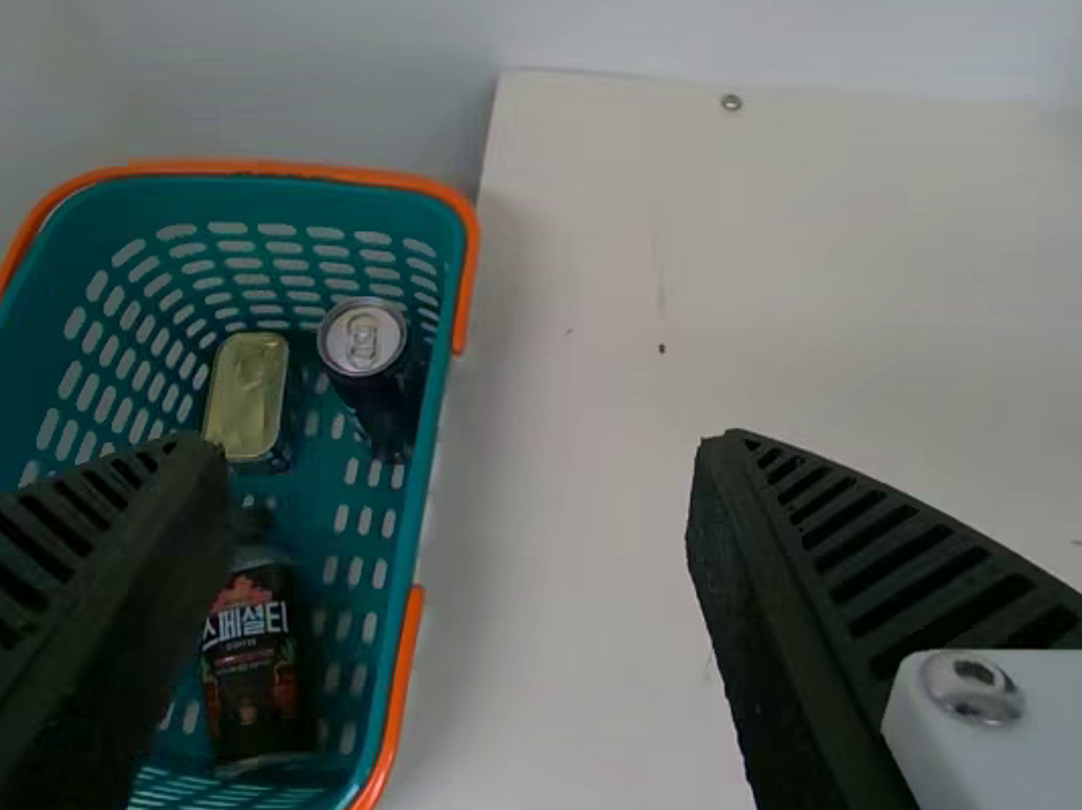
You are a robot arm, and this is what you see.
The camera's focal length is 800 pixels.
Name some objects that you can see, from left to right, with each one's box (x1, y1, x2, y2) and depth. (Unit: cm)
- black soda can: [201, 510, 315, 778], 47.1 cm
- black soda can: [317, 296, 422, 461], 47.5 cm

